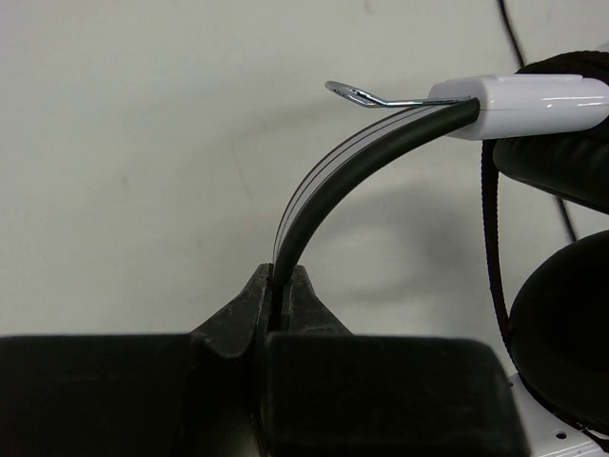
What's the camera's distance to the headband at (333,181) in centimetres? Number only.
10.7
From the camera, how far is the surface at (63,323) in centimetres? Number only.
35.4
distance camera the surface at (120,185)
[centimetres] Number only.
35.3
Please give distance of the surface at (120,185) from the headband at (333,181). [centimetres] Number only.
30.6
